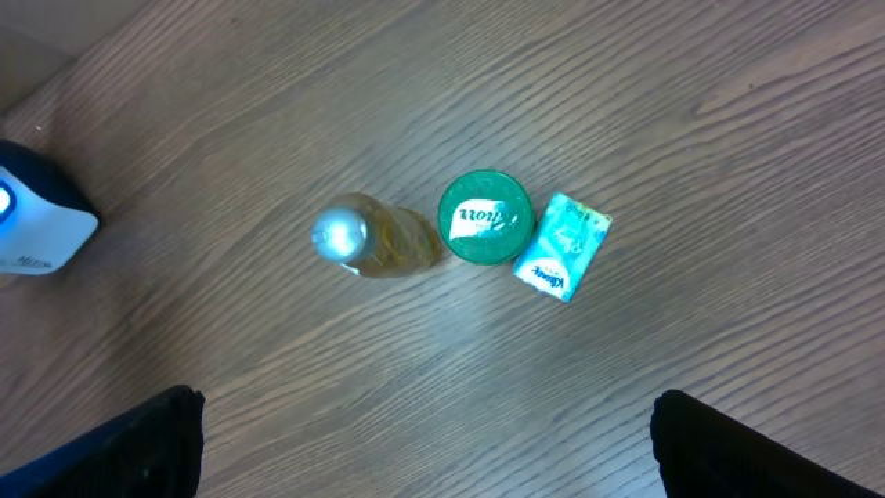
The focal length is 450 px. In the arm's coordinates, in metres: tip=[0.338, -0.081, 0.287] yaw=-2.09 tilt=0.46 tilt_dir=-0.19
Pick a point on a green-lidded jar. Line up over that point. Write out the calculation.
Green-lidded jar: at (487, 216)
Spot straight below the gripper: (494, 289)
Offset right in the picture ≈ -0.001 m
Offset up in the picture ≈ 0.056 m
Picture right, in the arm's axes = (cos(yaw), sin(yaw)) = (cos(-2.09), sin(-2.09)) = (-0.496, -0.868)
Picture up, in the arm's axes = (-sin(yaw), cos(yaw)) = (0.868, -0.496)
Move = offset right · picture right + offset up · picture up = -0.001 · (-0.496, -0.868) + 0.056 · (0.868, -0.496) = (0.049, -0.027) m
New position = tip + move = (0.338, -0.081) + (0.049, -0.027) = (0.387, -0.108) m
Length of the move = √(0.049² + (-0.027)²) = 0.056 m
Lined up to begin with (within 0.02 m)? 0.056 ≥ 0.02, so no
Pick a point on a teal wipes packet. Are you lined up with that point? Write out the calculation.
Teal wipes packet: at (551, 267)
Spot straight below the gripper: (494, 289)
Offset right in the picture ≈ 0.046 m
Offset up in the picture ≈ 0.020 m
Picture right, in the arm's axes = (cos(yaw), sin(yaw)) = (cos(-2.09), sin(-2.09)) = (-0.496, -0.868)
Picture up, in the arm's axes = (-sin(yaw), cos(yaw)) = (0.868, -0.496)
Move = offset right · picture right + offset up · picture up = 0.046 · (-0.496, -0.868) + 0.020 · (0.868, -0.496) = (-0.005, -0.050) m
New position = tip + move = (0.338, -0.081) + (-0.005, -0.050) = (0.333, -0.131) m
Length of the move = √((-0.005)² + (-0.050)²) = 0.050 m
Lined up (within 0.02 m)? 0.050 ≥ 0.02, so no
